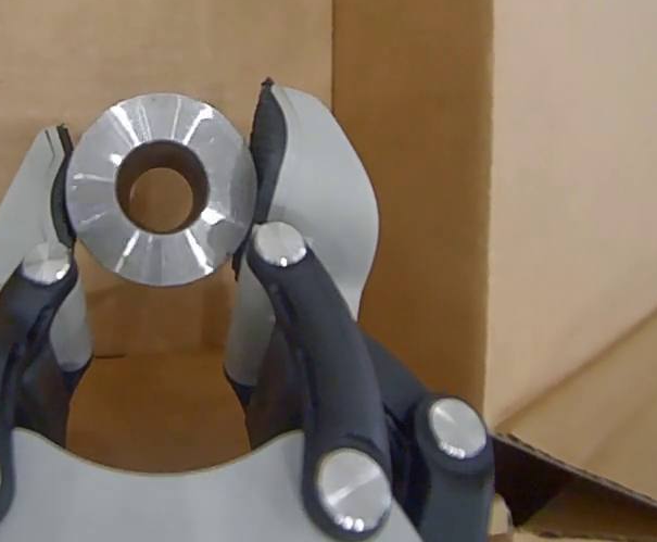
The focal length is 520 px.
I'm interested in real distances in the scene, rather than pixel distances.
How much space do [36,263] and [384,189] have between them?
10.9cm

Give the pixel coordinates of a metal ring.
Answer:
[99, 211]

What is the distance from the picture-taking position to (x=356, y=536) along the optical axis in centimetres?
6.4

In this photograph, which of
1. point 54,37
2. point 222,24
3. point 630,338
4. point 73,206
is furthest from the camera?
point 630,338

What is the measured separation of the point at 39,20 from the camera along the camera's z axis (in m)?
0.133

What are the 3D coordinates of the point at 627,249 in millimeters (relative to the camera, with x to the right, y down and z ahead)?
(106, -9, 219)

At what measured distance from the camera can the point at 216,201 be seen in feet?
0.366

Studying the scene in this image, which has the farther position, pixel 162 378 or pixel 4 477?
pixel 162 378

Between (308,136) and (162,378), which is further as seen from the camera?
(162,378)

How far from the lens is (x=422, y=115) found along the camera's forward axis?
14.8cm

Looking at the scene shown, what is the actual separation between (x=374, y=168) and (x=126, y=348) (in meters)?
0.099

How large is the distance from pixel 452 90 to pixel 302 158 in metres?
0.057

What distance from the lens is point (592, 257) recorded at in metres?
0.189

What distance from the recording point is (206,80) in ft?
0.529

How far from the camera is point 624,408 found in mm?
179

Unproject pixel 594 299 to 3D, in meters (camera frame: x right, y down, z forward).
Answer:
(0.082, 0.008, 0.194)

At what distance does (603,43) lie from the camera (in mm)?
179

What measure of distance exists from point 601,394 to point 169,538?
154 mm
